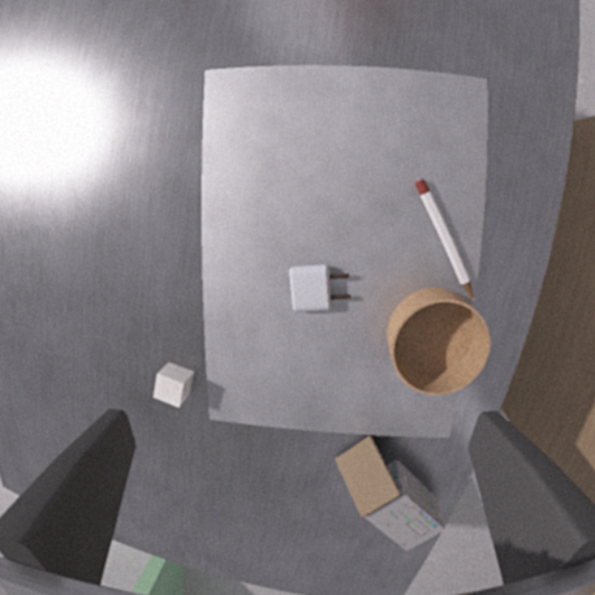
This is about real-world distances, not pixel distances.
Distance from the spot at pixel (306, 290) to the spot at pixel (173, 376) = 16.0 centimetres
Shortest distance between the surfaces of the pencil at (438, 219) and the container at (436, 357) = 0.4 centimetres
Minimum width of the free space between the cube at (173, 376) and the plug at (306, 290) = 13.0 centimetres
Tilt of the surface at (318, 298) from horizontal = 0 deg
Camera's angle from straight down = 16 deg
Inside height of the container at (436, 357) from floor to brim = 4.1 centimetres
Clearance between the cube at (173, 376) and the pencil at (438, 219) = 27.7 centimetres
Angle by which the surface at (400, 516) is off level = 0 deg
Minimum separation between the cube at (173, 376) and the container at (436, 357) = 20.0 centimetres
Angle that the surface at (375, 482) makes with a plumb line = 39 deg
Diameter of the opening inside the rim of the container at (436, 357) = 8.3 centimetres
